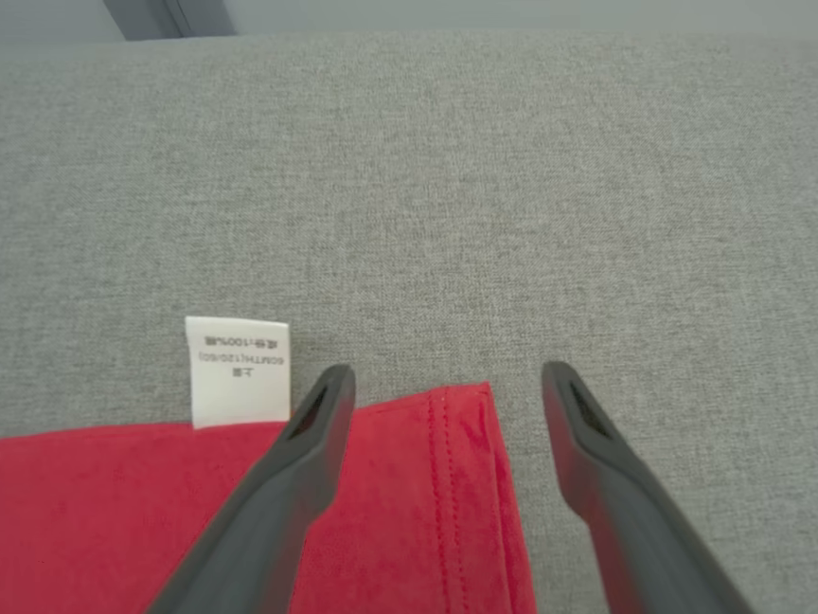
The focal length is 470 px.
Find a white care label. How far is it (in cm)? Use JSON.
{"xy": [237, 347], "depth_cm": 12.9}
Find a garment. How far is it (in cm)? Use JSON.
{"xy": [6, 543], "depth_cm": 12.2}
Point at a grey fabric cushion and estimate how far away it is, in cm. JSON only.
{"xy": [713, 216], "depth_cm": 17.6}
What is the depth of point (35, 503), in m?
0.123
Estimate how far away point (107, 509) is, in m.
0.124
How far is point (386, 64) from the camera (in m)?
0.196
